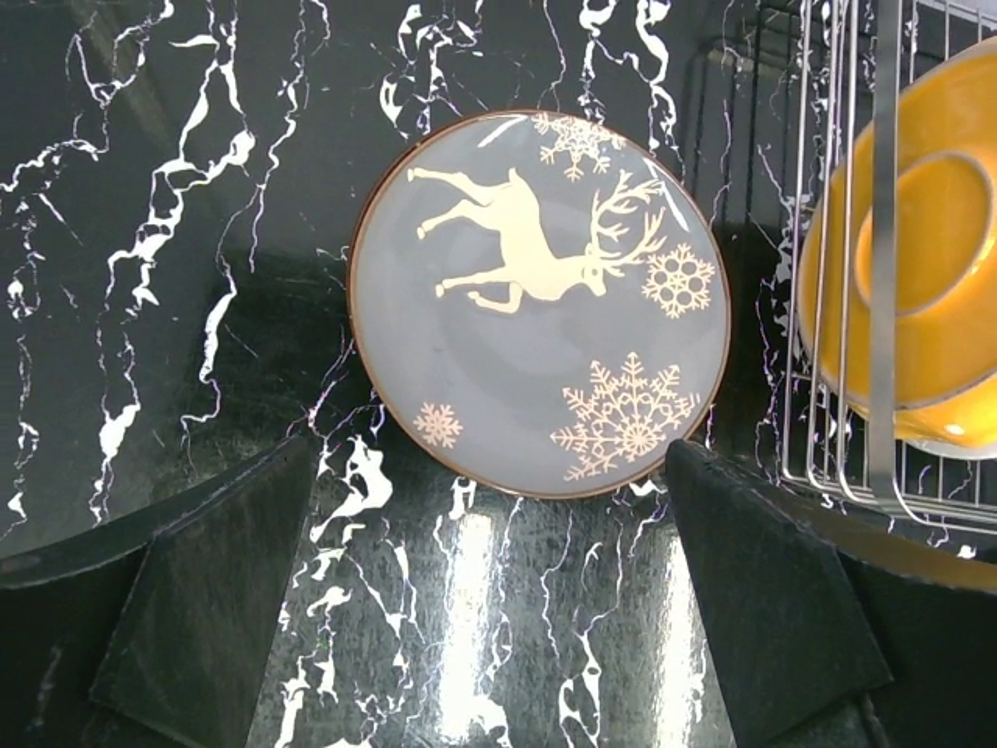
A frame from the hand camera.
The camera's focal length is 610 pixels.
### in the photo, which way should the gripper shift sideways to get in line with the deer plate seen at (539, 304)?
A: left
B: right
B

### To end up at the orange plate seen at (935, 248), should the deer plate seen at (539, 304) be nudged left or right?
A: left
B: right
B

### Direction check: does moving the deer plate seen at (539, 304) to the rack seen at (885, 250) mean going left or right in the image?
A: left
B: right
B

